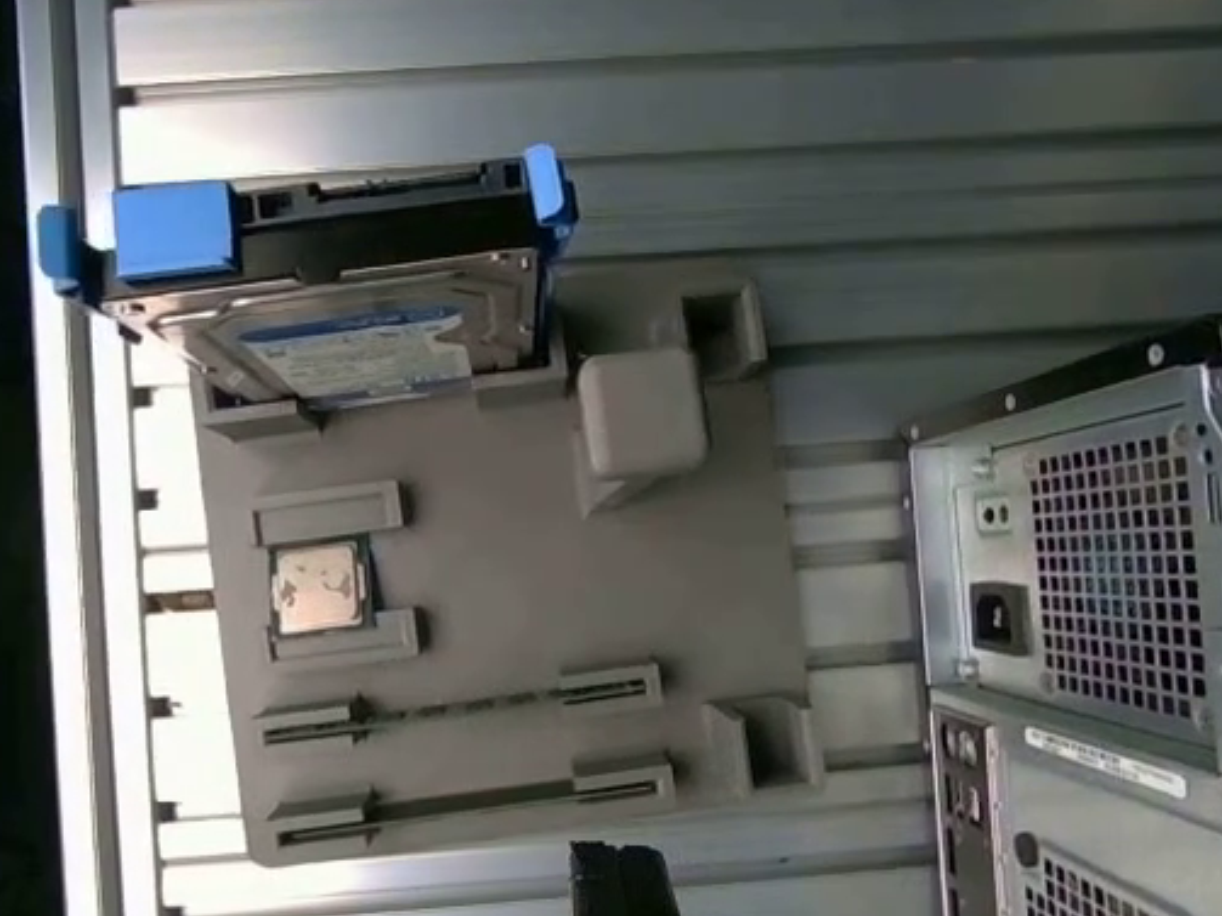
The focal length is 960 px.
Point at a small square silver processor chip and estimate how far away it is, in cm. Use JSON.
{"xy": [317, 584], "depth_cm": 35.3}
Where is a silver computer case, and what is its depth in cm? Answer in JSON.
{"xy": [1130, 657], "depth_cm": 26.4}
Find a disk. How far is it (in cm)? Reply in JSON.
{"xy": [341, 314], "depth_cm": 24.3}
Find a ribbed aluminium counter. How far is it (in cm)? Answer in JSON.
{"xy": [742, 76], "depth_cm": 38.1}
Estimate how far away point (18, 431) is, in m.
1.18
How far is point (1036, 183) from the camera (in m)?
0.38
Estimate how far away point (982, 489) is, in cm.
34.3
